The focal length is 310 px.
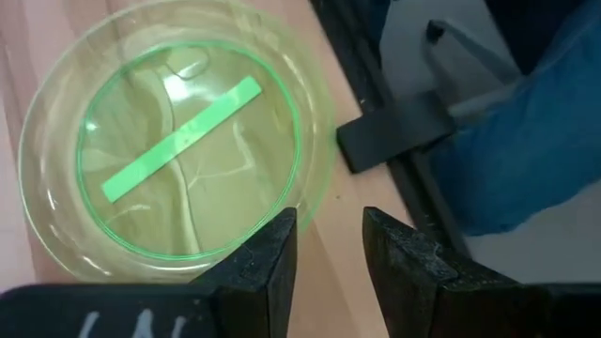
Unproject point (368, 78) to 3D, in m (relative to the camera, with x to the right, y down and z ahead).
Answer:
(0.035, -0.050, 0.163)

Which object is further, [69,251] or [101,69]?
[101,69]

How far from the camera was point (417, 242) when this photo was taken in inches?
3.01

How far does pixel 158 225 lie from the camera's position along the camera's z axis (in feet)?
0.49

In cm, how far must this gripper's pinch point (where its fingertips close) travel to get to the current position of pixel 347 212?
4.1

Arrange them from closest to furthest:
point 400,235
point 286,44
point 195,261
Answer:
point 400,235, point 195,261, point 286,44

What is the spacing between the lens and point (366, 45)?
16.7 cm

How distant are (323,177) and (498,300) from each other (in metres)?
0.11

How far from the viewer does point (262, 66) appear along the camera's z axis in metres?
0.17

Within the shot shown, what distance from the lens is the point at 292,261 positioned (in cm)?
9.2

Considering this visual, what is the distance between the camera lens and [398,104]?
15.1 cm

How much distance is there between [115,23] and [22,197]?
108mm

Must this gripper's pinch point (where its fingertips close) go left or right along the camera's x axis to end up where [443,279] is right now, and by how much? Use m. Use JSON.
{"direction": "right", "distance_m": 0.017}

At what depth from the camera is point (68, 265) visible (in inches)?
5.83

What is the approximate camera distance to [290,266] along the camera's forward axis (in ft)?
0.29

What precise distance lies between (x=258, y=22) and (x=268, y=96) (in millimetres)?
47

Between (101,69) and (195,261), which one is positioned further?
(101,69)

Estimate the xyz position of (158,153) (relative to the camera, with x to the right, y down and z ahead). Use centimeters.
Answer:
(-7.6, -1.0, 15.8)

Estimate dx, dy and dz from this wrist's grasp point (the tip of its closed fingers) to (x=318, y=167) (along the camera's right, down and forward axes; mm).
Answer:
(-2, -21, 44)

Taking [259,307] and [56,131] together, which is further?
[56,131]

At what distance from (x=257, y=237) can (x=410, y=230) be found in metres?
0.04

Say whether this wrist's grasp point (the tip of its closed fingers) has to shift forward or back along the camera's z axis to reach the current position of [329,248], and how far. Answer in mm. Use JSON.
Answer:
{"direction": "forward", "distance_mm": 36}

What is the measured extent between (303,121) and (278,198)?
42 millimetres

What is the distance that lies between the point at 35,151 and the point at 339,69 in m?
0.17

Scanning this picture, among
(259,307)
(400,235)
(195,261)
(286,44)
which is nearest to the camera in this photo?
(259,307)

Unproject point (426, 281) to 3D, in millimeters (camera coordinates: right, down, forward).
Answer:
(25, 23, 62)

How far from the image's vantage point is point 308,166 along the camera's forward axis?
0.504 ft
